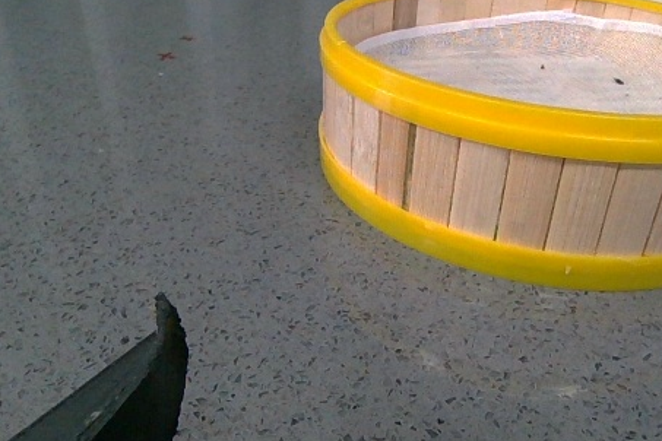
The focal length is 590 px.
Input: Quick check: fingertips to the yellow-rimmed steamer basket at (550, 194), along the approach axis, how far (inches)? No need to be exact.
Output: 4 inches along the approach axis.
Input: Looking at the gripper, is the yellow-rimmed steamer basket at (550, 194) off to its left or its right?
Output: The yellow-rimmed steamer basket at (550, 194)? right.
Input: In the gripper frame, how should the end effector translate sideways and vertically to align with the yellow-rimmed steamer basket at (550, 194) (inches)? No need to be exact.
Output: You'd move 2 inches to the right and 1 inch down.
